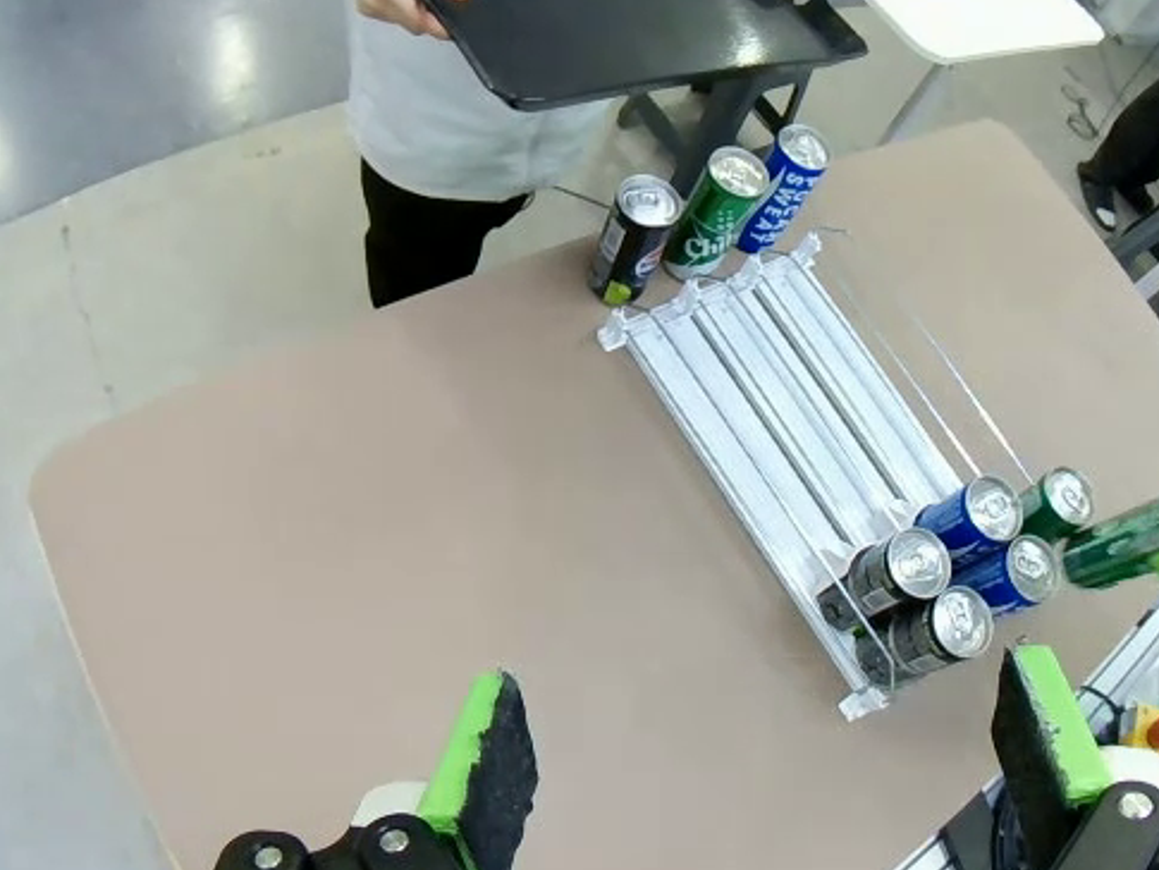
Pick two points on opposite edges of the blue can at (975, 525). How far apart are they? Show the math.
True size ≈ 5.0 cm
Edges: (956, 492), (990, 550)
Size in pixels = √((990 − 956)² + (550 − 492)²) = 67 px
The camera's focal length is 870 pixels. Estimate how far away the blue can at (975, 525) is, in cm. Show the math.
Depth = focal length × true size ÷ size in pixels = 870 × 5.0 ÷ 67 = 64.9 cm
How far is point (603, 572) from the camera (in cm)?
64.1
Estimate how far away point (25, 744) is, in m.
1.066
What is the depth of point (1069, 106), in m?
2.938
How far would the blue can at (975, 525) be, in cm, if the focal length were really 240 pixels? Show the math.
Depth = focal length × true size ÷ size in pixels = 240 × 5.0 ÷ 67 = 17.9 cm
